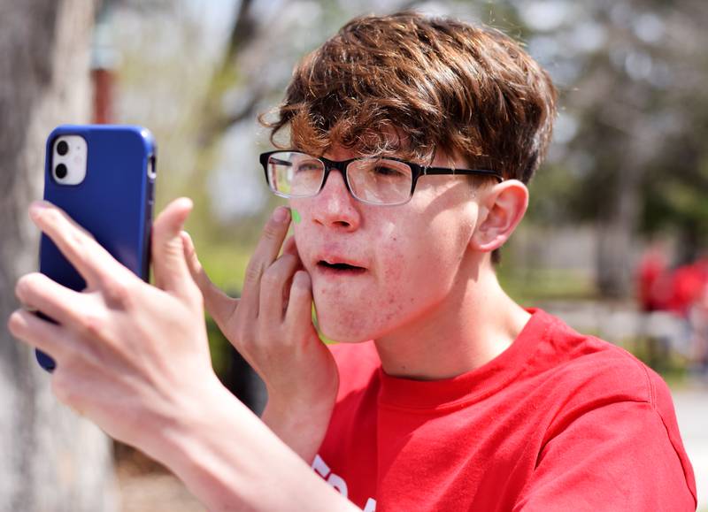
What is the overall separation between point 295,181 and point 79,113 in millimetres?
2936

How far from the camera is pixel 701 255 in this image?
29156 millimetres

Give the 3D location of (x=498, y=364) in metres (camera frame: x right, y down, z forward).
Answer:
(0.31, 0.23, 1.62)

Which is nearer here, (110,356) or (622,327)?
(110,356)

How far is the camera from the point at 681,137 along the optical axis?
2503 centimetres

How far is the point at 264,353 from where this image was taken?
5.47 feet

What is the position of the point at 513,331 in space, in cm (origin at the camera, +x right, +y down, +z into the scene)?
(36, 17, 173)

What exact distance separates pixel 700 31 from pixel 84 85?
1840cm

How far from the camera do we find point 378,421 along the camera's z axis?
1.72 m

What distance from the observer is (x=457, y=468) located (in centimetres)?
151

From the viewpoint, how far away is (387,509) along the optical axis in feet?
5.04

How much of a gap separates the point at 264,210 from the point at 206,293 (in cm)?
962

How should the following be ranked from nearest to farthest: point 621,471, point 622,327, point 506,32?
point 621,471 < point 506,32 < point 622,327

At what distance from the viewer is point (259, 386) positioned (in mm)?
5820

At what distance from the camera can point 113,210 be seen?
122cm

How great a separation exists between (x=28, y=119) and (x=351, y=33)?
2733mm

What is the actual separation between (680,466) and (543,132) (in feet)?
2.87

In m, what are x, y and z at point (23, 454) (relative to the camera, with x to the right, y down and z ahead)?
(-1.80, 1.08, 4.14)

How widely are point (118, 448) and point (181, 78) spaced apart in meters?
3.62

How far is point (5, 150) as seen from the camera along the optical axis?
3.93m

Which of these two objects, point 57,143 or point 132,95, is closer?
point 57,143

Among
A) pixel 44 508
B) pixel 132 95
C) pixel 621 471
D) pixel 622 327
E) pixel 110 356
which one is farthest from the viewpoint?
pixel 622 327

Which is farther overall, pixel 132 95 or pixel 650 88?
pixel 650 88
